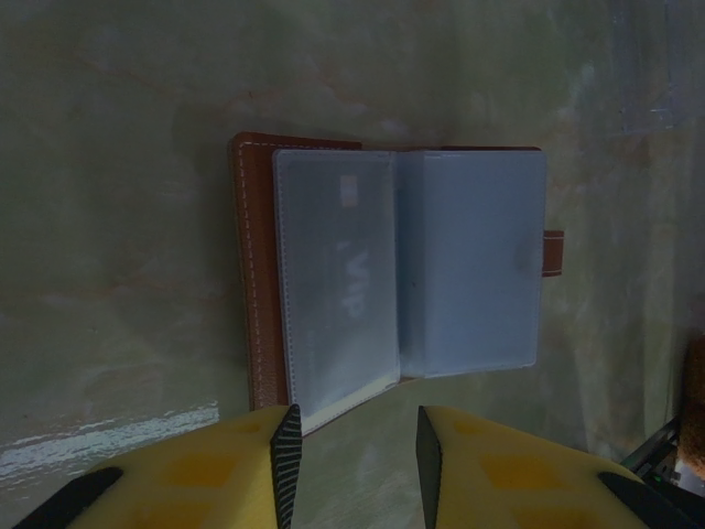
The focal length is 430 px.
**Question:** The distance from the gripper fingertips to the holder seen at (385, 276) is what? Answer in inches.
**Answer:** 3.0

